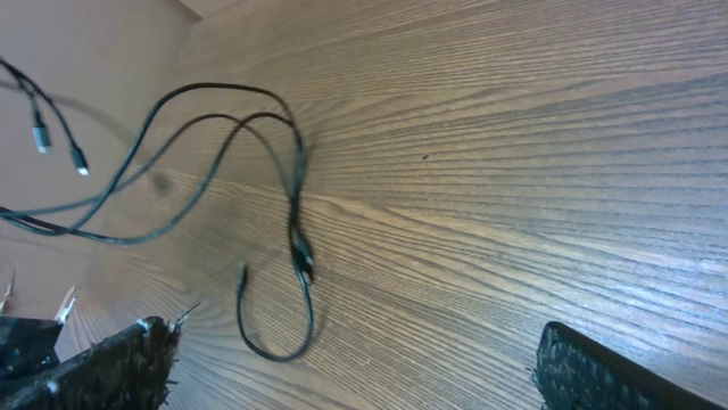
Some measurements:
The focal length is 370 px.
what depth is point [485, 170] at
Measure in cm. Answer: 29.7 cm
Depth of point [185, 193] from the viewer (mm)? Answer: 623 mm
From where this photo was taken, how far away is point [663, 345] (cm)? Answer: 19.9 cm
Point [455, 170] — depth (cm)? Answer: 31.5 cm
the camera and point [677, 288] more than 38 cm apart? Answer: no
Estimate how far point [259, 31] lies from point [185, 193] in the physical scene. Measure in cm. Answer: 31.1 cm
